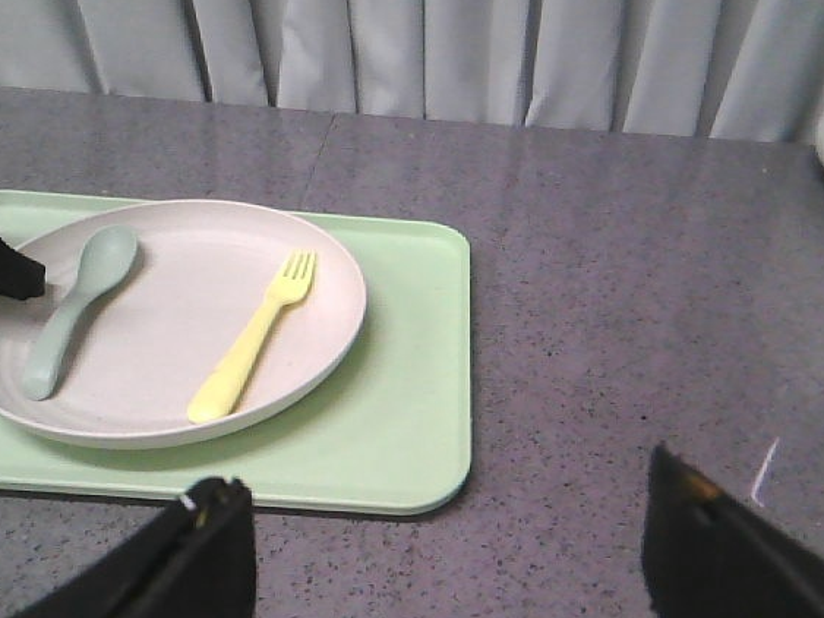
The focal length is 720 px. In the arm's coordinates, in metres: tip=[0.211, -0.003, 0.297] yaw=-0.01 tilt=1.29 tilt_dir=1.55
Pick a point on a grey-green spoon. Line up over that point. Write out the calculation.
Grey-green spoon: pixel (107, 255)
Where the gripper would land: below the image
Gap right in the image ≈ -0.218 m
Gap up in the image ≈ 0.344 m
Image right, in the arm's axes = (cos(yaw), sin(yaw)) = (cos(-0.01), sin(-0.01)) = (1.000, -0.010)
Image up, in the arm's axes = (-sin(yaw), cos(yaw)) = (0.010, 1.000)
Move = gap right × image right + gap up × image up = -0.218 × (1.000, -0.010) + 0.344 × (0.010, 1.000) = (-0.215, 0.346) m
Goal = tip + move = (0.211, -0.003) + (-0.215, 0.346) = (-0.004, 0.343) m
Distance to move = √((-0.215)² + 0.346²) = 0.407 m
Lined up already (within 0.02 m)? 0.407 ≥ 0.02, so no
